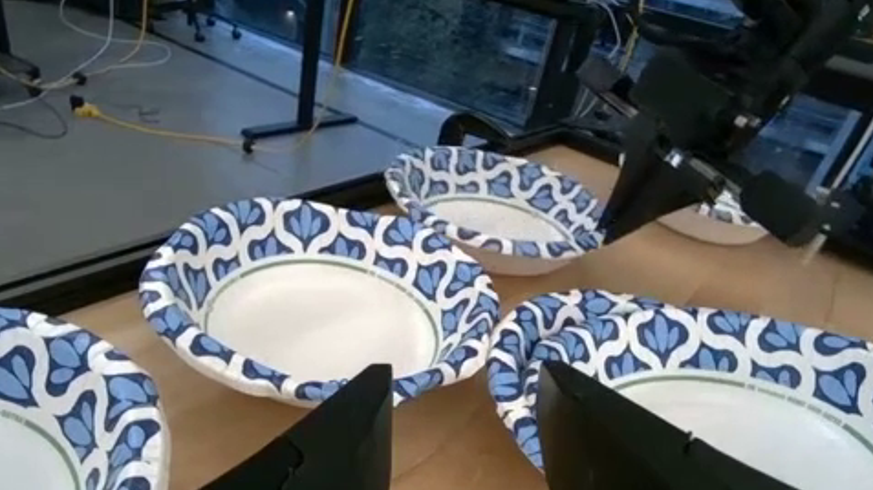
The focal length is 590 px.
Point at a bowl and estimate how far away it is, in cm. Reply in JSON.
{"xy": [299, 291], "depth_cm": 36.2}
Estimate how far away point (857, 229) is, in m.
0.61
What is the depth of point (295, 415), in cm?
28.0
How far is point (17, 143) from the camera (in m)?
2.19
